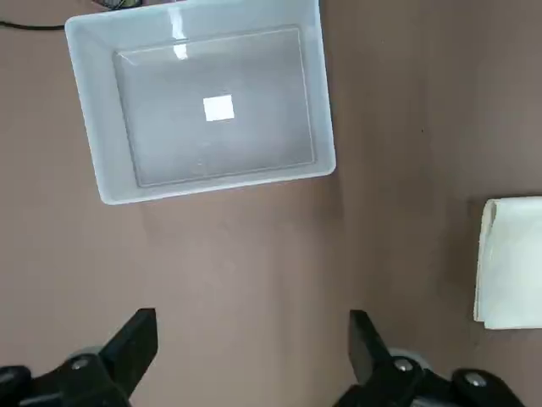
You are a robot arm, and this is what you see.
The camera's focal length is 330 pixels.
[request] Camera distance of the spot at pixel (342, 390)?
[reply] About 23.1 inches.
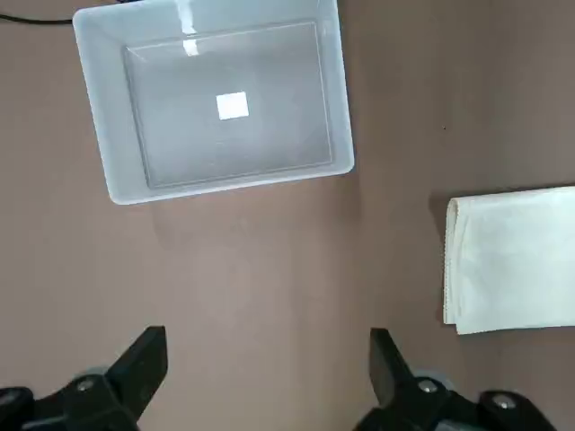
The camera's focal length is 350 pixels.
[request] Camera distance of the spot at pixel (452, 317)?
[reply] About 22.6 inches.
